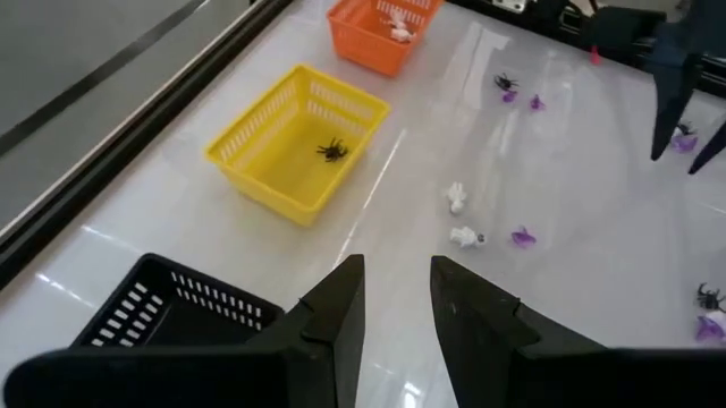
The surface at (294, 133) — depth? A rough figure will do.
approximately 16 in
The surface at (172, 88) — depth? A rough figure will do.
approximately 16 in
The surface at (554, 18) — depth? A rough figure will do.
approximately 23 in
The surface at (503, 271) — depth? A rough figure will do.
approximately 14 in
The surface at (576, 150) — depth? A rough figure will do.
approximately 18 in
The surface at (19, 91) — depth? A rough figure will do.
approximately 57 in
